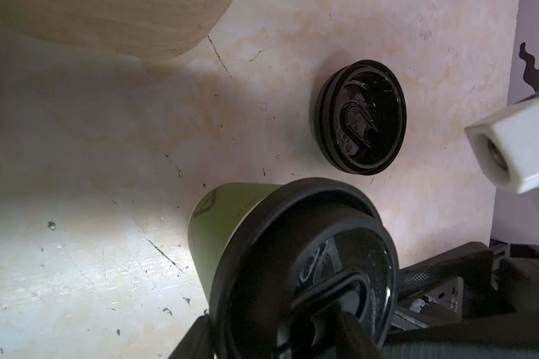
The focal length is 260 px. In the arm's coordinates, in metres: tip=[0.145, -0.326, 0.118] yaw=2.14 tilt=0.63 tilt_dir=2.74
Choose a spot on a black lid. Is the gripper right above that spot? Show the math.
Black lid: pixel (297, 269)
Going straight down, the gripper lands at: (271, 331)
Error right in the picture ≈ 0.003 m
Error up in the picture ≈ 0.027 m
Picture right, in the arm's axes = (cos(yaw), sin(yaw)) = (cos(2.14), sin(2.14)) = (-0.539, 0.842)
Picture up, in the arm's axes = (-sin(yaw), cos(yaw)) = (-0.842, -0.539)
Move = error right × picture right + error up × picture up = 0.003 × (-0.539, 0.842) + 0.027 × (-0.842, -0.539) = (-0.024, -0.012) m
New position = tip + move = (0.145, -0.326) + (-0.024, -0.012) = (0.121, -0.338) m
Distance to move = √((-0.024)² + (-0.012)²) = 0.027 m
Lined up (within 0.02 m)? 0.027 ≥ 0.02, so no
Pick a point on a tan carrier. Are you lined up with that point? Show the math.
Tan carrier: pixel (92, 7)
Going straight down, the gripper lands at: (271, 331)
Error right in the picture ≈ -0.049 m
Error up in the picture ≈ 0.104 m
Picture right, in the arm's axes = (cos(yaw), sin(yaw)) = (cos(2.14), sin(2.14)) = (-0.539, 0.842)
Picture up, in the arm's axes = (-sin(yaw), cos(yaw)) = (-0.842, -0.539)
Move = error right × picture right + error up × picture up = -0.049 × (-0.539, 0.842) + 0.104 × (-0.842, -0.539) = (-0.061, -0.097) m
New position = tip + move = (0.145, -0.326) + (-0.061, -0.097) = (0.084, -0.423) m
Distance to move = √((-0.061)² + (-0.097)²) = 0.115 m
Lined up (within 0.02 m)? 0.115 ≥ 0.02, so no
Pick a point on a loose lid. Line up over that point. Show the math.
Loose lid: pixel (362, 117)
Going straight down, the gripper lands at: (271, 331)
Error right in the picture ≈ 0.155 m
Error up in the picture ≈ 0.092 m
Picture right, in the arm's axes = (cos(yaw), sin(yaw)) = (cos(2.14), sin(2.14)) = (-0.539, 0.842)
Picture up, in the arm's axes = (-sin(yaw), cos(yaw)) = (-0.842, -0.539)
Move = error right × picture right + error up × picture up = 0.155 × (-0.539, 0.842) + 0.092 × (-0.842, -0.539) = (-0.161, 0.081) m
New position = tip + move = (0.145, -0.326) + (-0.161, 0.081) = (-0.016, -0.245) m
Distance to move = √((-0.161)² + 0.081²) = 0.180 m
Lined up before the move (within 0.02 m)? 0.180 ≥ 0.02, so no
